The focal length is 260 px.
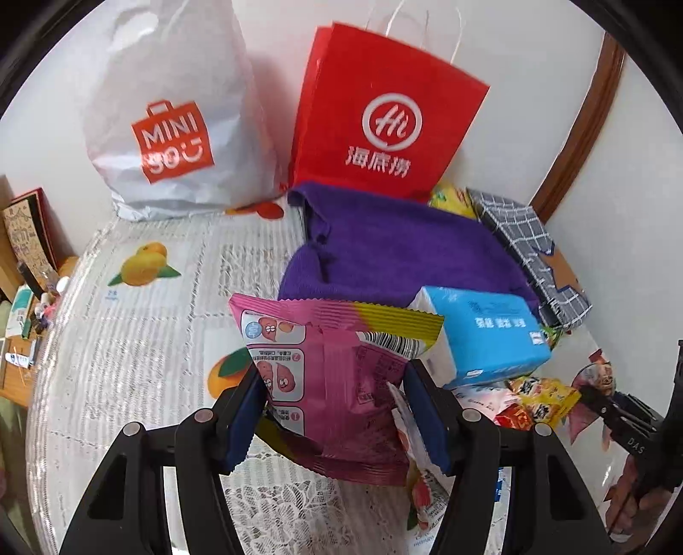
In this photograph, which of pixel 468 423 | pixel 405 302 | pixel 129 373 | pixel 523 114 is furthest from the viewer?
pixel 523 114

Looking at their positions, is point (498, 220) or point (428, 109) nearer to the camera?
point (428, 109)

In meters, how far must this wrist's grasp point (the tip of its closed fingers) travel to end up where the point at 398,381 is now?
0.04

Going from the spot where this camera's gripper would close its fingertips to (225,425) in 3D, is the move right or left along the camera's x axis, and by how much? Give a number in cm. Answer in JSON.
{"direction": "left", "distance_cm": 3.3}

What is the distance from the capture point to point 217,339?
0.662 ft

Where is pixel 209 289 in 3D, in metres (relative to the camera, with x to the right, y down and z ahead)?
(-0.122, -0.007, 0.231)

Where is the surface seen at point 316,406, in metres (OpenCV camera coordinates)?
(-0.008, 0.042, 0.094)

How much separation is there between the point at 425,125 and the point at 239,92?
0.813 ft

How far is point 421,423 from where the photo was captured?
0.08 m

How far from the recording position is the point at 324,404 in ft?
0.31

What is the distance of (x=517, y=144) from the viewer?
43.4 centimetres

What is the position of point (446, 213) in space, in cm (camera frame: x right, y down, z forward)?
(19.1, -14.4, 41.1)

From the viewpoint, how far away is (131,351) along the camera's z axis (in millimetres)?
169

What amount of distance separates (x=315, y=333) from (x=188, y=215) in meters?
0.29

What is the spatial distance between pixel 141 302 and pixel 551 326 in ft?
1.81

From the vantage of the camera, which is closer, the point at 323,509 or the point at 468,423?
the point at 468,423

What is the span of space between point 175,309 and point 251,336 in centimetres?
15.6

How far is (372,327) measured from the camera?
11.7 centimetres

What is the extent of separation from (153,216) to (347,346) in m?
0.32

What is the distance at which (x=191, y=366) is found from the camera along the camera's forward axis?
18.0 centimetres

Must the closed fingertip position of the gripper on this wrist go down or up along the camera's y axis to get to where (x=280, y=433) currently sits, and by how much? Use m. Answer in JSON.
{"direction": "down", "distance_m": 0.024}

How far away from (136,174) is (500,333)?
42.7 cm

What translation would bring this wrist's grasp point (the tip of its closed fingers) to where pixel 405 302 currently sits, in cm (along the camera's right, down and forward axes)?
(6.5, -2.9, 11.2)

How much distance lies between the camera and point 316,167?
33.6cm

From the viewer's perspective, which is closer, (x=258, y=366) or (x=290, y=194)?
(x=258, y=366)

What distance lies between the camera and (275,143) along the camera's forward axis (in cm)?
37.4

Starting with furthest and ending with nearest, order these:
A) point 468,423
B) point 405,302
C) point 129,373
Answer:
point 405,302 > point 129,373 > point 468,423
